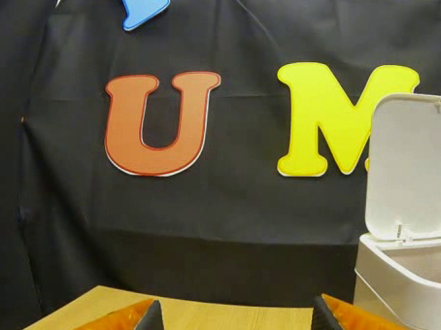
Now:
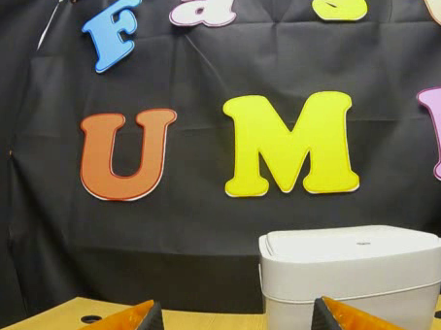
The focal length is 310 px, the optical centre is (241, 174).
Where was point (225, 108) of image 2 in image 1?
[280, 74]
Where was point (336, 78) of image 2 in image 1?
[401, 52]
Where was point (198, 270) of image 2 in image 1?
[244, 259]
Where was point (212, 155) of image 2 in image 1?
[262, 127]
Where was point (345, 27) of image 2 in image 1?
[408, 0]
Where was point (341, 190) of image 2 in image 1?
hidden
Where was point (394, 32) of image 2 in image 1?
out of view
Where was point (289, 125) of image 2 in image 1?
[353, 98]
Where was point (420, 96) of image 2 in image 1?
out of view
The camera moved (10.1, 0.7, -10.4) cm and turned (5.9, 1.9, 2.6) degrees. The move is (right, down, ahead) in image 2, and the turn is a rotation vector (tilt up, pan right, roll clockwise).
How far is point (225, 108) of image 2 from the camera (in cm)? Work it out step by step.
Match in image 1: (280, 74)
Lens distortion: too large to triangulate
Estimated depth ≈ 82.3 cm
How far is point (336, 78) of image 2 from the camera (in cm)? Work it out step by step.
Match in image 1: (401, 52)
Lens distortion: too large to triangulate
Estimated depth ≈ 80.0 cm
